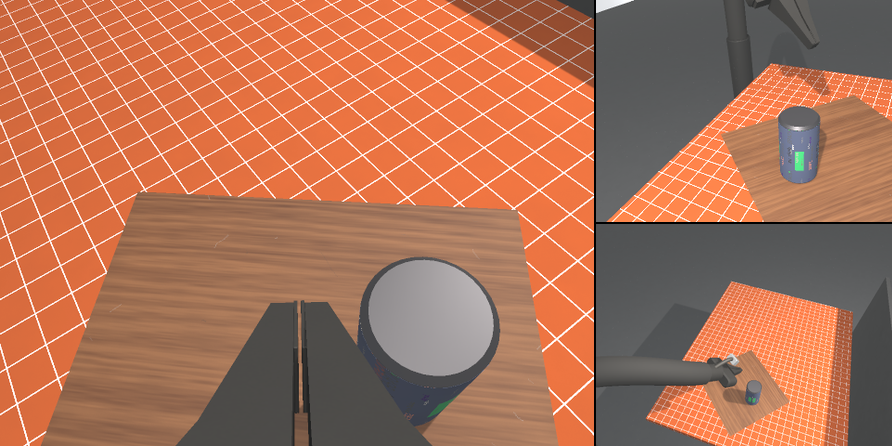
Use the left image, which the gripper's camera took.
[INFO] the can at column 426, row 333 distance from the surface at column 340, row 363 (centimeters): 13.4
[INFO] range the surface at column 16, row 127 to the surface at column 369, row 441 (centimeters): 55.3
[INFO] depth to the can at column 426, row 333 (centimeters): 20.8
